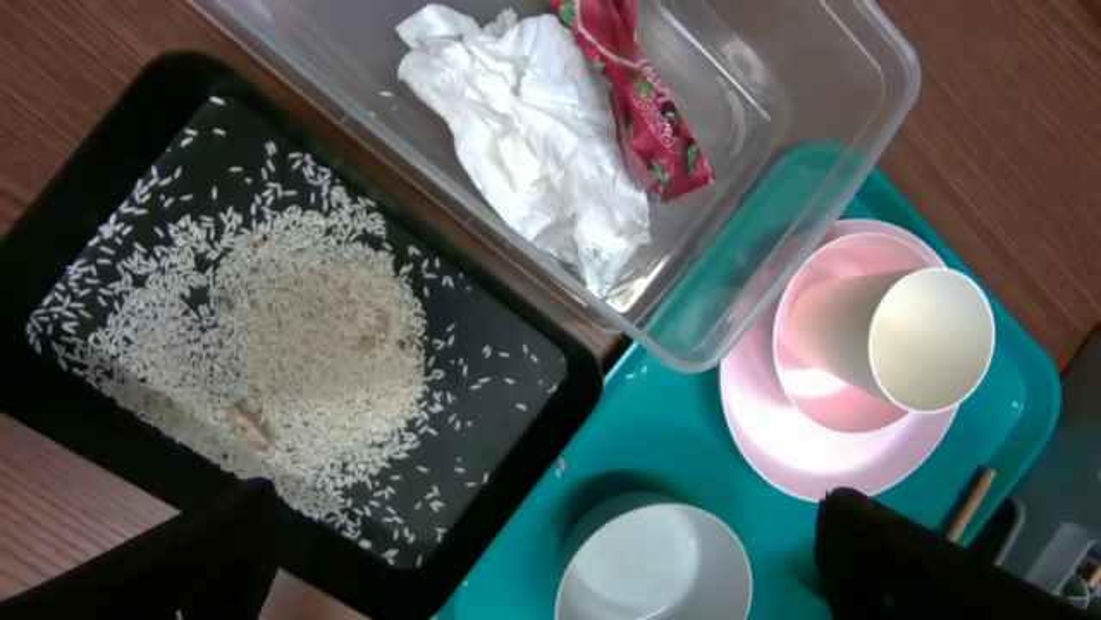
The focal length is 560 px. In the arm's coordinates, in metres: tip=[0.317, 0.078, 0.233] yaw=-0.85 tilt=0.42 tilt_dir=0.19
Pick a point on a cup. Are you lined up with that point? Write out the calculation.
Cup: pixel (922, 326)
Spot straight below the gripper: (459, 330)
Offset right in the image ≈ 0.244 m
Offset up in the image ≈ 0.008 m
Image right, in the arm's axes = (cos(yaw), sin(yaw)) = (cos(-0.85), sin(-0.85)) = (0.660, -0.751)
Image up, in the arm's axes = (-sin(yaw), cos(yaw)) = (0.751, 0.660)
Move = offset right · image right + offset up · image up = 0.244 · (0.660, -0.751) + 0.008 · (0.751, 0.660) = (0.167, -0.178) m
New position = tip + move = (0.317, 0.078) + (0.167, -0.178) = (0.484, -0.100) m
Length of the move = √(0.167² + (-0.178)²) = 0.244 m
Lined up (within 0.02 m)? 0.244 ≥ 0.02, so no
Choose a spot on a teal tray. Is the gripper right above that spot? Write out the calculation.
Teal tray: pixel (651, 441)
Spot straight below the gripper: (459, 330)
Offset right in the image ≈ 0.121 m
Offset up in the image ≈ -0.074 m
Image right, in the arm's axes = (cos(yaw), sin(yaw)) = (cos(-0.85), sin(-0.85)) = (0.660, -0.751)
Image up, in the arm's axes = (-sin(yaw), cos(yaw)) = (0.751, 0.660)
Move = offset right · image right + offset up · image up = 0.121 · (0.660, -0.751) + (-0.074) · (0.751, 0.660) = (0.024, -0.140) m
New position = tip + move = (0.317, 0.078) + (0.024, -0.140) = (0.341, -0.062) m
Length of the move = √(0.024² + (-0.140)²) = 0.142 m
Lined up (within 0.02 m)? 0.142 ≥ 0.02, so no
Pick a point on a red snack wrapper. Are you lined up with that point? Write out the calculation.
Red snack wrapper: pixel (671, 171)
Spot straight below the gripper: (459, 330)
Offset right in the image ≈ 0.105 m
Offset up in the image ≈ 0.088 m
Image right, in the arm's axes = (cos(yaw), sin(yaw)) = (cos(-0.85), sin(-0.85)) = (0.660, -0.751)
Image up, in the arm's axes = (-sin(yaw), cos(yaw)) = (0.751, 0.660)
Move = offset right · image right + offset up · image up = 0.105 · (0.660, -0.751) + 0.088 · (0.751, 0.660) = (0.135, -0.021) m
New position = tip + move = (0.317, 0.078) + (0.135, -0.021) = (0.452, 0.057) m
Length of the move = √(0.135² + (-0.021)²) = 0.137 m
Lined up (within 0.02 m)? 0.137 ≥ 0.02, so no
